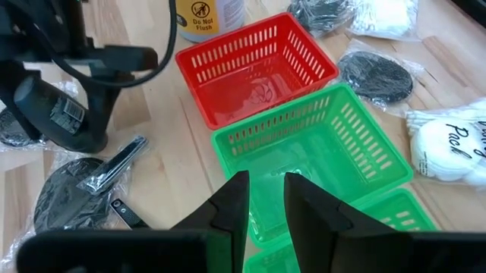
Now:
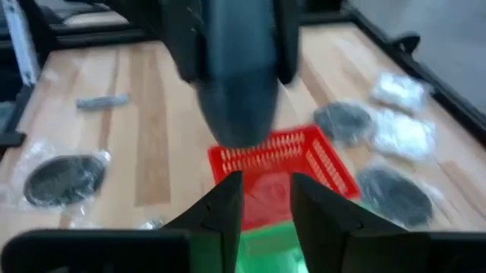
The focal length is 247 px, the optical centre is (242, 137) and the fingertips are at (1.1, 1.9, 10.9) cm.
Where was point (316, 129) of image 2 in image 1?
[290, 19]
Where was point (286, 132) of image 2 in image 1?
[258, 27]
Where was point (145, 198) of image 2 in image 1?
[125, 122]
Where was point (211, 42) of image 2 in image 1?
out of view
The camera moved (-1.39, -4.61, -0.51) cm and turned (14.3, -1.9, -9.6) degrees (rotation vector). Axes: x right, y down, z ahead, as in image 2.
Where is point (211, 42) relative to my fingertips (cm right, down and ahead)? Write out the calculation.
In image 1: out of view, so can't triangulate
Depth by eye ≈ 10.0 cm
Right of the camera = (x − centre x) × depth ÷ focal length = (211 − 242) × 10.0 ÷ 247 = -1.3 cm
Down from the camera = (y − centre y) × depth ÷ focal length = (42 − 137) × 10.0 ÷ 247 = -3.8 cm
From the fingertips = (right, down, depth) − fingertips = (-1.3, -3.8, 10.0) − (1.1, 1.9, 10.9) = (-2.4, -5.7, -0.9) cm
Between the fingers? no
